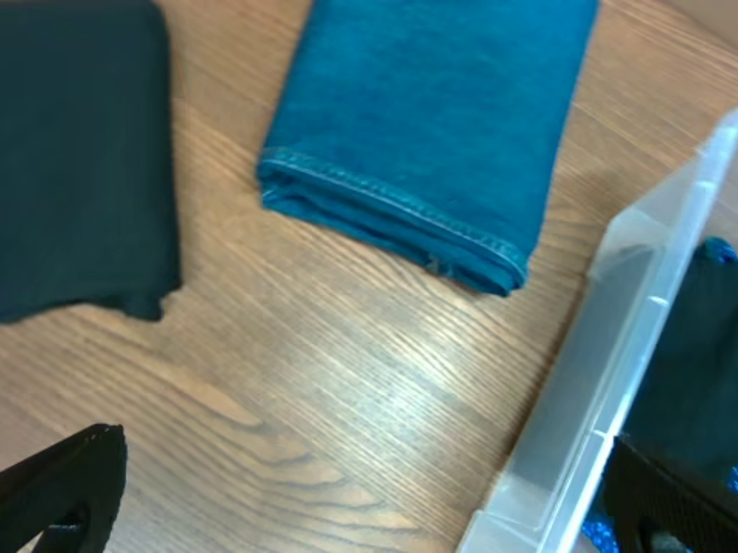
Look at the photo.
the folded blue denim cloth at (429, 123) range from camera (m) ... 0.360
distance from the spot at (365, 355) to the spot at (340, 421) (m) ... 0.051
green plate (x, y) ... green plate not found
container pixel ... (609, 384)
the folded black cloth at (56, 155) depth (m) ... 0.329
distant one of the spot at (42, 476), the spot at (520, 400) ... spot at (520, 400)
